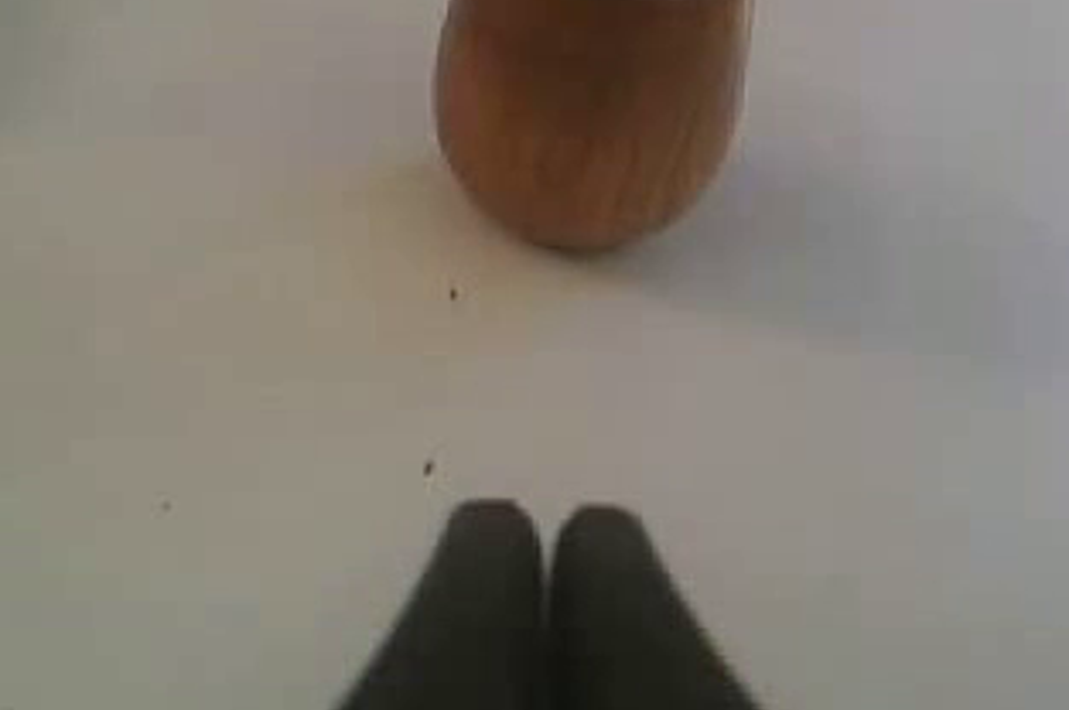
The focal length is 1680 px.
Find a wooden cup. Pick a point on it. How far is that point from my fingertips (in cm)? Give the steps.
Where the fingertips would meet: at (551, 696), depth ~ 12.0 cm
Wooden cup: at (589, 76), depth ~ 38.5 cm
Forward = object depth - fingertip depth = 38.5 - 12.0 = 26.5 cm
Right of the fingertips ~ 1.2 cm
Down from the fingertips ~ -6.7 cm
Total distance = sqrt(forward**2 + right**2 + down**2) = sqrt(26.5**2 + 1.2**2 + (-6.7)**2) = 27.4 cm
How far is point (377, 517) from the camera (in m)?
0.344
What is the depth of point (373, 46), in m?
0.498
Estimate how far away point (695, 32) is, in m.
0.384
